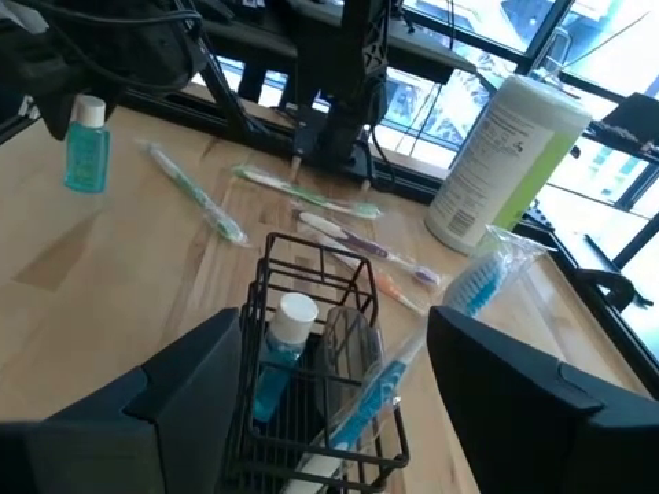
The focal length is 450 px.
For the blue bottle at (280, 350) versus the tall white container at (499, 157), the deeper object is the tall white container.
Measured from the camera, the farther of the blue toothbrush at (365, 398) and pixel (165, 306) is pixel (165, 306).
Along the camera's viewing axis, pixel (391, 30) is 108 centimetres out.
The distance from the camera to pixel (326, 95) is 61 centimetres.
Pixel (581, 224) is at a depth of 364 centimetres.
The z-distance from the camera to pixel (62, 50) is 29 centimetres.
